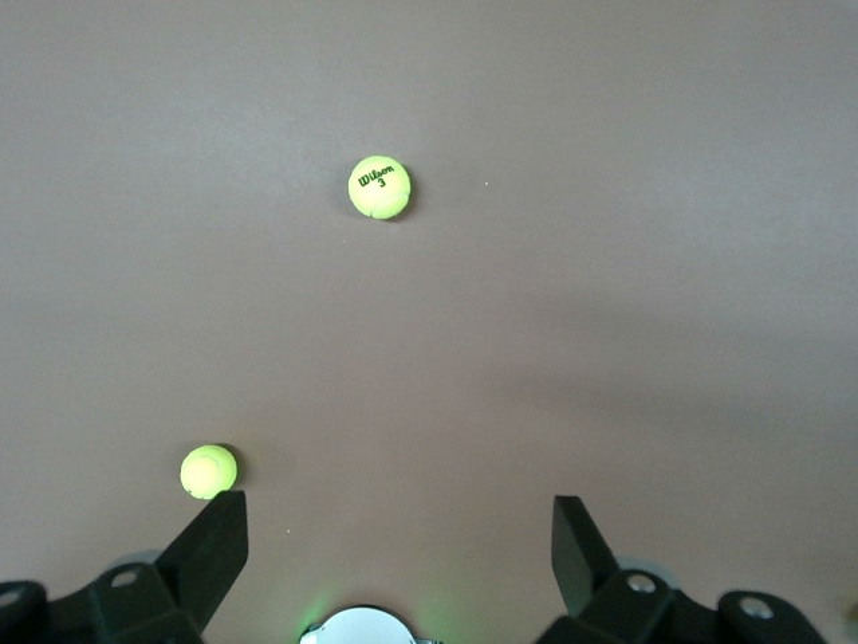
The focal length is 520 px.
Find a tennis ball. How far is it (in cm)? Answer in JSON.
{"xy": [380, 184], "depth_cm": 55.6}
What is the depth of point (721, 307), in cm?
62.9
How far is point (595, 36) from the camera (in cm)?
57.3
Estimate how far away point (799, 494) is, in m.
0.675
